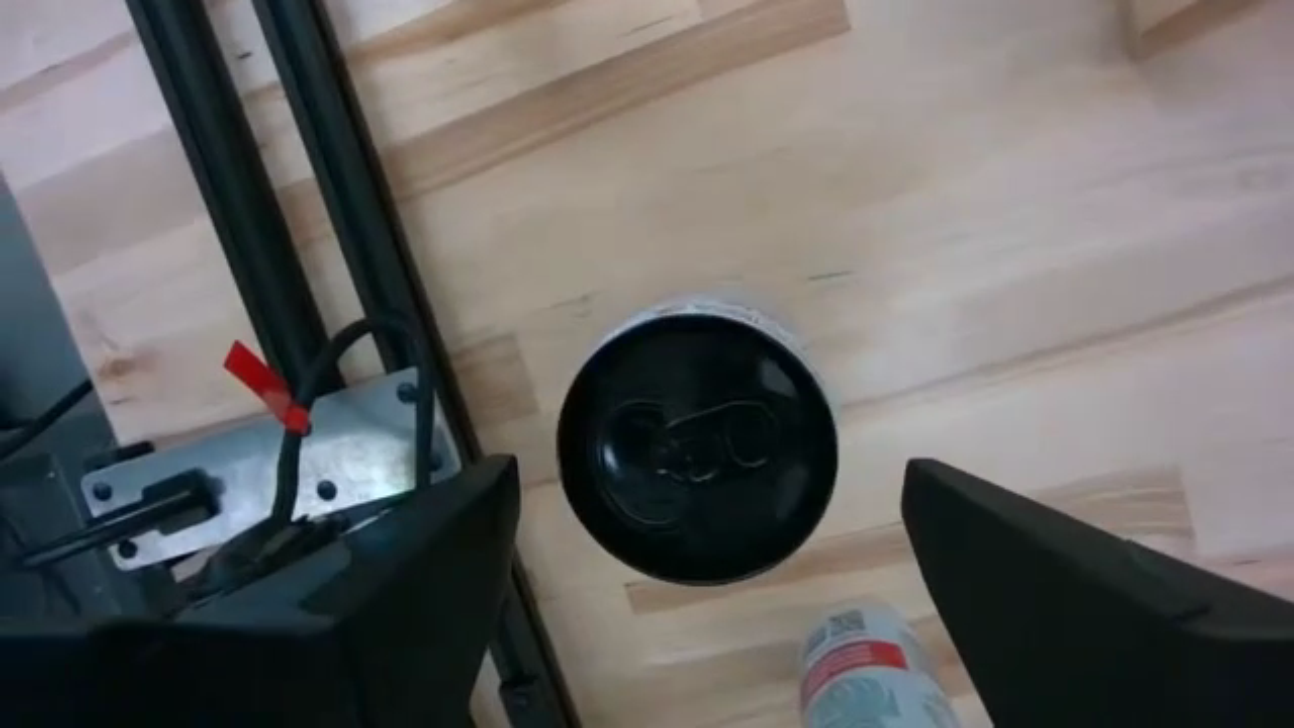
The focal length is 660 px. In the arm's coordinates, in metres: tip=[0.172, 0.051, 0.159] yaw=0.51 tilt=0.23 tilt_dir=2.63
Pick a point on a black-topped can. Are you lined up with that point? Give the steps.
Black-topped can: at (698, 456)
Spot straight below the gripper: (716, 455)
Error right in the picture ≈ -0.004 m
Error up in the picture ≈ 0.000 m
Picture right, in the arm's axes = (cos(yaw), sin(yaw)) = (cos(0.51), sin(0.51)) = (0.873, 0.488)
Picture up, in the arm's axes = (-sin(yaw), cos(yaw)) = (-0.488, 0.873)
Move = error right · picture right + error up · picture up = -0.004 · (0.873, 0.488) + 0.000 · (-0.488, 0.873) = (-0.003, -0.002) m
New position = tip + move = (0.172, 0.051) + (-0.003, -0.002) = (0.169, 0.049) m
Length of the move = √((-0.003)² + (-0.002)²) = 0.004 m
Lined up (within 0.02 m)? 0.004 < 0.02, so yes
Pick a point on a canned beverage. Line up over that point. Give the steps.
Canned beverage: at (870, 688)
Spot straight below the gripper: (716, 455)
Error right in the picture ≈ 0.052 m
Error up in the picture ≈ -0.112 m
Picture right, in the arm's axes = (cos(yaw), sin(yaw)) = (cos(0.51), sin(0.51)) = (0.873, 0.488)
Picture up, in the arm's axes = (-sin(yaw), cos(yaw)) = (-0.488, 0.873)
Move = error right · picture right + error up · picture up = 0.052 · (0.873, 0.488) + (-0.112) · (-0.488, 0.873) = (0.100, -0.072) m
New position = tip + move = (0.172, 0.051) + (0.100, -0.072) = (0.272, -0.021) m
Length of the move = √(0.100² + (-0.072)²) = 0.123 m
Already lined up (within 0.02 m)? 0.123 ≥ 0.02, so no
